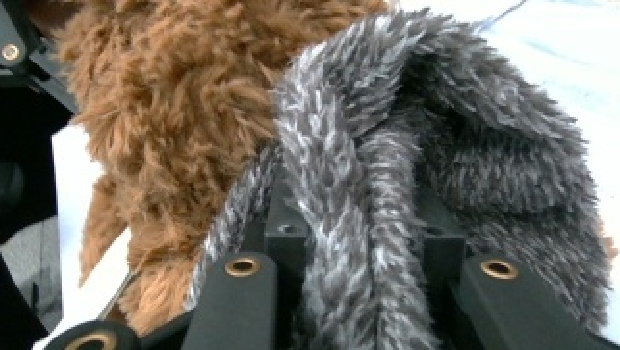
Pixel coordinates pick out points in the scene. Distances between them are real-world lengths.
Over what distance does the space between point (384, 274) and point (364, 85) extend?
0.131ft

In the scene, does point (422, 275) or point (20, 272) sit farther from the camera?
point (20, 272)

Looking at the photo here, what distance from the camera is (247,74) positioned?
128 millimetres

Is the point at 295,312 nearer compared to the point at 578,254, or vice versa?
the point at 295,312

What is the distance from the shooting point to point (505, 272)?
2.77 inches

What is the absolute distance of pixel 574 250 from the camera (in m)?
0.098

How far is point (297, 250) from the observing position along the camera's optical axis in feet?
0.247

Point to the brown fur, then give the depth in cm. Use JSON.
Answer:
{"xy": [185, 83], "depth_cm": 12.4}

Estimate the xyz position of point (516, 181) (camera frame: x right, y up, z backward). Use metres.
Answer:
(0.049, -0.002, -0.100)

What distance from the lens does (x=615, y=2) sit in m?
0.356

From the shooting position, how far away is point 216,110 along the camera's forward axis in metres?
0.126

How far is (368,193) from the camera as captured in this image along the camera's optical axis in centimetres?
8.1

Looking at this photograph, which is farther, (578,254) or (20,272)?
(20,272)

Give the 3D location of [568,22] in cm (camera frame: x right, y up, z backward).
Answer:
(22.1, 13.1, -35.7)

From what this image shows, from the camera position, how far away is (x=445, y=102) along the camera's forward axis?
0.314 ft

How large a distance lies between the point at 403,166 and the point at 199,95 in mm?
71

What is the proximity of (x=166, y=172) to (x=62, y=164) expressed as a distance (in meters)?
0.390

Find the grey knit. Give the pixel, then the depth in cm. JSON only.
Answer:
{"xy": [434, 131], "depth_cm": 10.7}
